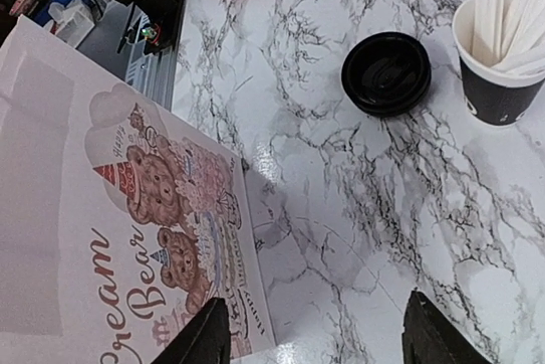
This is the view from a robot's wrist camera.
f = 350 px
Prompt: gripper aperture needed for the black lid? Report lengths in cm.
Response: 8.9 centimeters

